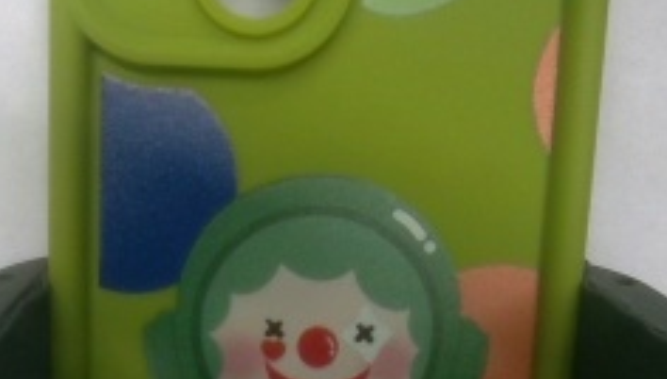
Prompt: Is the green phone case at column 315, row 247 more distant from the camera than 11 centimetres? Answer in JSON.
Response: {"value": false}

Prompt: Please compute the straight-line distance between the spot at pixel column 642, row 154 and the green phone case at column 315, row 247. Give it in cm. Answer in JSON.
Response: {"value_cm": 6}

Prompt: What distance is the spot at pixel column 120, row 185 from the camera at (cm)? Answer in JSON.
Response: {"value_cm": 7}

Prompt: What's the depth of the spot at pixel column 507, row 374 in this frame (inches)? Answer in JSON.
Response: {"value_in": 3}

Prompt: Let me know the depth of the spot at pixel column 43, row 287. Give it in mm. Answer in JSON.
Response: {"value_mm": 74}

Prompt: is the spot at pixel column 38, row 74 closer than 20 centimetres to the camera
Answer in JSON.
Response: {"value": true}

